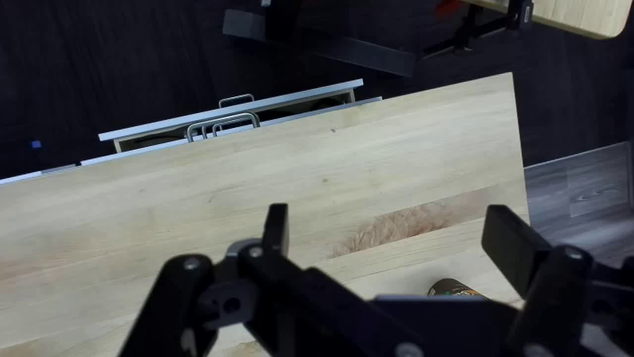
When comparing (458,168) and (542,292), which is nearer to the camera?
(542,292)

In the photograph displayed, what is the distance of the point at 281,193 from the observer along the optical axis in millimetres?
477

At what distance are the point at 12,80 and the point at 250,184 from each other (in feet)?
3.723

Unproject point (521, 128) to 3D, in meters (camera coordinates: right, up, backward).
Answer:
(0.816, 0.206, -1.465)

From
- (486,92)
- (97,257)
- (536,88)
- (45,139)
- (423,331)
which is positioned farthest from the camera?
(536,88)

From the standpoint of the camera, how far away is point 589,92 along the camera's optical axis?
58.98 inches

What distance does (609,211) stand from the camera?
1573mm

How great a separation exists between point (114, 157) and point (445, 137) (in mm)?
431

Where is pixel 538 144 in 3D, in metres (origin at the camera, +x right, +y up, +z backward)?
(0.895, 0.143, -1.488)

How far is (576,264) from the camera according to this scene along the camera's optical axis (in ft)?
0.361

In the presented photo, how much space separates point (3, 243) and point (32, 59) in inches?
38.55

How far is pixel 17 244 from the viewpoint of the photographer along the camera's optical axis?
0.435 m

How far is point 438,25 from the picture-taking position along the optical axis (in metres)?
1.356

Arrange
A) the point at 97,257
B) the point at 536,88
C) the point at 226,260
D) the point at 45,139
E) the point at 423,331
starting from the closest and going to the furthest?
1. the point at 423,331
2. the point at 226,260
3. the point at 97,257
4. the point at 45,139
5. the point at 536,88

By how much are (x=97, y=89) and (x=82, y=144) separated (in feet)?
0.611

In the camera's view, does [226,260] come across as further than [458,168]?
No

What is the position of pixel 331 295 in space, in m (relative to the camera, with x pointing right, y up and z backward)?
(0.003, -0.028, -0.088)

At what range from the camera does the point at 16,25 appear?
1114mm

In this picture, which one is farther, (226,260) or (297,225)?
(297,225)

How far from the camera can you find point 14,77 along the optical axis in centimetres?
113.2

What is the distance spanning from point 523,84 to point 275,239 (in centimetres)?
161.1

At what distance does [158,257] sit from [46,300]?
0.141m

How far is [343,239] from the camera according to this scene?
500mm
